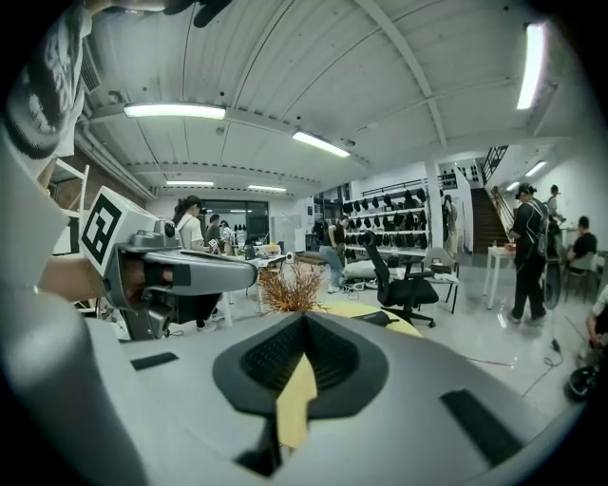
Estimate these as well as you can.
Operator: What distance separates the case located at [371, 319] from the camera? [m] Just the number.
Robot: 0.420
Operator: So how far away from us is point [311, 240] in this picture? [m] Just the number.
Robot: 5.650
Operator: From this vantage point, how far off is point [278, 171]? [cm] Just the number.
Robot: 370.8
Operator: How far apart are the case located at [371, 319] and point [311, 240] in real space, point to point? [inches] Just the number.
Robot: 206.2
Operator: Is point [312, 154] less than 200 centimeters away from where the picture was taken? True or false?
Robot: false
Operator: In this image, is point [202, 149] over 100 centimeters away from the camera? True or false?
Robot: true
